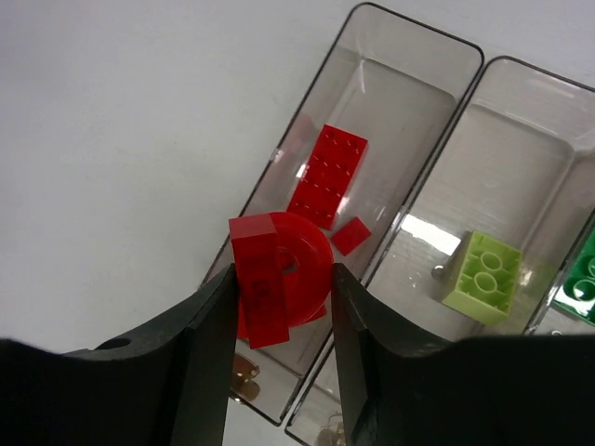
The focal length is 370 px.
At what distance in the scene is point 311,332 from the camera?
0.838ft

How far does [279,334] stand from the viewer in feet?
0.471

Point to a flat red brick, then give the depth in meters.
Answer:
[327, 176], 0.238 meters

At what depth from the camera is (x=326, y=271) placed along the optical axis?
148 mm

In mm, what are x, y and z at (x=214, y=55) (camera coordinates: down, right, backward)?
(-132, -66, -282)

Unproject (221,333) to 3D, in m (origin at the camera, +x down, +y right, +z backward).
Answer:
(0.030, -0.022, -0.103)

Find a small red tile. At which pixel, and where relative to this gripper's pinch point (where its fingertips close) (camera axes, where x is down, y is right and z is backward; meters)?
(350,235), offset (-0.013, 0.040, -0.097)

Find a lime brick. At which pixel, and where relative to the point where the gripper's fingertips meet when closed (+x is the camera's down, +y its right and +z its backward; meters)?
(483, 271), offset (0.008, 0.114, -0.065)

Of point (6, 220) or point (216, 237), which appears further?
point (6, 220)

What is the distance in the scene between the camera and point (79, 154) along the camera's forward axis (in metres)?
0.302

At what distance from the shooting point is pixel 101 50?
0.303m

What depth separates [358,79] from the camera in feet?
0.850

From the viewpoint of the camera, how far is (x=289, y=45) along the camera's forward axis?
271 millimetres

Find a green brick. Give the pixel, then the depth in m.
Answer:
(581, 280), 0.211 m

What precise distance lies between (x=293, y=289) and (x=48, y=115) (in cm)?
29.1

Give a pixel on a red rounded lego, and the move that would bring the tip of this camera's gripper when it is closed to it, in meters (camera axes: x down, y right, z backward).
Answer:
(280, 277), offset (0.000, -0.002, 0.012)

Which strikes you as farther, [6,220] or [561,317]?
[6,220]

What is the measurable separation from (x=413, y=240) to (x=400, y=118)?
84 millimetres

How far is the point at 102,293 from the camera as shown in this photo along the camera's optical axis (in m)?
0.290

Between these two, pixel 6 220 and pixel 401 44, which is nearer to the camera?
pixel 401 44

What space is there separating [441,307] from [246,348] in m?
0.138

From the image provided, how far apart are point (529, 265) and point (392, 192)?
3.73 inches
